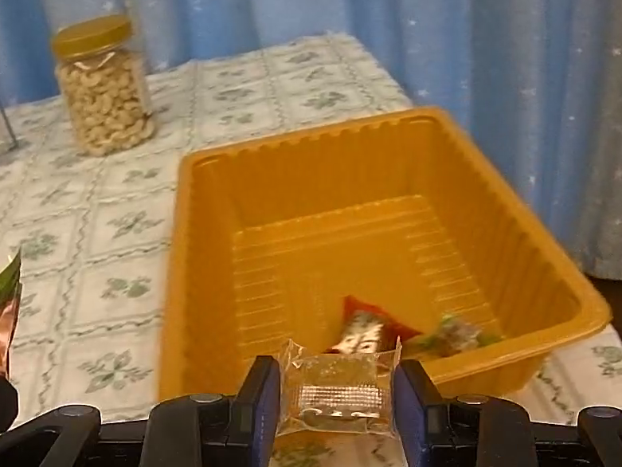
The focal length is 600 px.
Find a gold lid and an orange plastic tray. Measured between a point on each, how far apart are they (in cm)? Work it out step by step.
Gold lid: pixel (92, 37), depth ~ 57.4 cm
Orange plastic tray: pixel (389, 209), depth ~ 47.9 cm
Gap in the image plane ~ 35.3 cm
Depth gap = 57.4 - 47.9 = 9.5 cm
Distance = sqrt(gap in the image plane**2 + depth gap**2) = sqrt(35.3**2 + 9.5**2) = 36.6 cm
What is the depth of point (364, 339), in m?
0.320
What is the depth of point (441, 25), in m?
1.011
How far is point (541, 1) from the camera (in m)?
0.902
